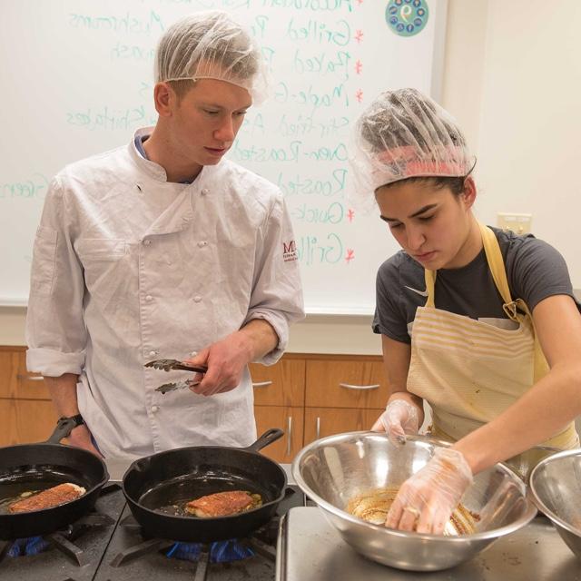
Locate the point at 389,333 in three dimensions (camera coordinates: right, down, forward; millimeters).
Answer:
(227, 99, 1350)

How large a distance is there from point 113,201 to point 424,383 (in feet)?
2.59

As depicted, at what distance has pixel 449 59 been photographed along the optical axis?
7.28 feet

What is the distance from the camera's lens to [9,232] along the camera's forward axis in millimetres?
2299

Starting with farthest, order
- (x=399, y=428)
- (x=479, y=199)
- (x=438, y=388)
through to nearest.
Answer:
(x=479, y=199) > (x=438, y=388) > (x=399, y=428)

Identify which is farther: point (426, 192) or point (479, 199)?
point (479, 199)

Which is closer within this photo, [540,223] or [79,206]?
[79,206]

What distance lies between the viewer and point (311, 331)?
2.33 metres

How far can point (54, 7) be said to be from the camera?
2156 mm

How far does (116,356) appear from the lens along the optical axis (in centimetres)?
133

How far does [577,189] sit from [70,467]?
6.69 ft

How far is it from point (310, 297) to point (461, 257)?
120 centimetres

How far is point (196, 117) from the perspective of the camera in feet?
4.02

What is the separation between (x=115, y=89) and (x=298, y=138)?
2.32 ft

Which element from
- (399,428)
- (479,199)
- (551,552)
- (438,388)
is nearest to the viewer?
(551,552)

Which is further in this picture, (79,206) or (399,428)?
(79,206)

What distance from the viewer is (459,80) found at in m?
2.23

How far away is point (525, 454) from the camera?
3.68 ft

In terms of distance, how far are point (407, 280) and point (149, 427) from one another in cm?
67

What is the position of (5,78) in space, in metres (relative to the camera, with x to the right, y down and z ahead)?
(-1.06, -0.79, 2.21)

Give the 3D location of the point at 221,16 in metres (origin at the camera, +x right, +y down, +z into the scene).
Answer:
(-0.15, -0.58, 1.25)

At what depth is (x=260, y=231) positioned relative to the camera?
1401 millimetres

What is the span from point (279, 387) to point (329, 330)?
0.30 meters
